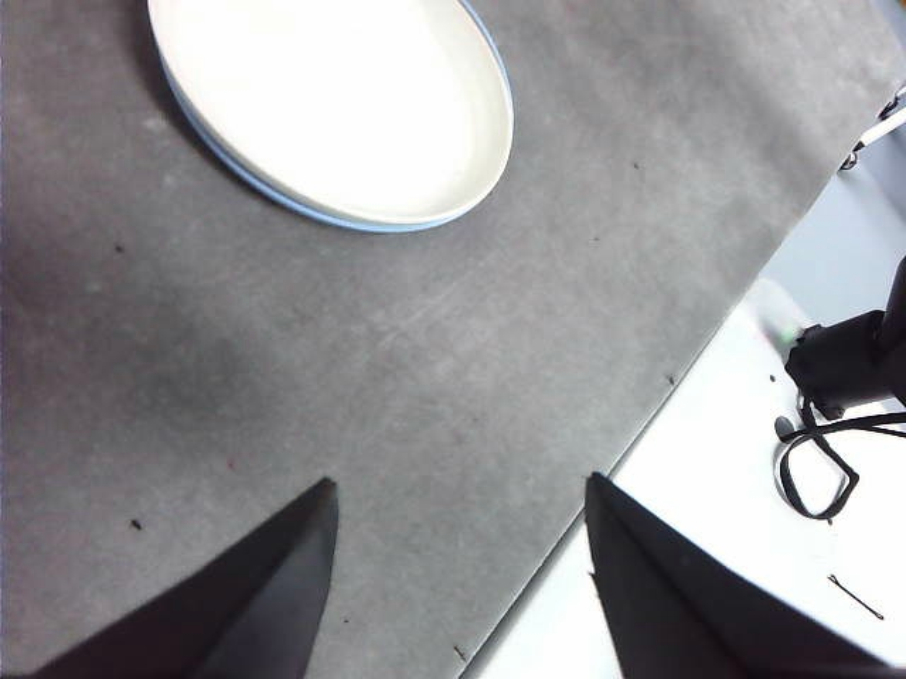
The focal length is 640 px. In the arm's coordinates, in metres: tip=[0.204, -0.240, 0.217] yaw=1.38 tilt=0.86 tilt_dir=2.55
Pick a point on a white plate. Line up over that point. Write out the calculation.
White plate: pixel (341, 99)
Going straight down, the gripper lands at: (286, 569)
Gap right in the image ≈ 0.001 m
Gap up in the image ≈ 0.253 m
Image right, in the arm's axes = (cos(yaw), sin(yaw)) = (cos(1.38), sin(1.38)) = (0.190, 0.982)
Image up, in the arm's axes = (-sin(yaw), cos(yaw)) = (-0.982, 0.190)
Move = gap right × image right + gap up × image up = 0.001 × (0.190, 0.982) + 0.253 × (-0.982, 0.190) = (-0.248, 0.049) m
Goal = tip + move = (0.204, -0.240) + (-0.248, 0.049) = (-0.044, -0.191) m
Length of the move = √((-0.248)² + 0.049²) = 0.253 m
Lined up before moving (within 0.02 m)? 0.253 ≥ 0.02, so no
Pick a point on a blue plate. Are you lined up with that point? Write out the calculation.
Blue plate: pixel (271, 193)
Going straight down, the gripper lands at: (286, 569)
Gap right in the image ≈ -0.031 m
Gap up in the image ≈ 0.175 m
Image right, in the arm's axes = (cos(yaw), sin(yaw)) = (cos(1.38), sin(1.38)) = (0.190, 0.982)
Image up, in the arm's axes = (-sin(yaw), cos(yaw)) = (-0.982, 0.190)
Move = gap right × image right + gap up × image up = -0.031 × (0.190, 0.982) + 0.175 × (-0.982, 0.190) = (-0.178, 0.003) m
Goal = tip + move = (0.204, -0.240) + (-0.178, 0.003) = (0.026, -0.237) m
Length of the move = √((-0.178)² + 0.003²) = 0.178 m
Lined up (within 0.02 m)? 0.178 ≥ 0.02, so no
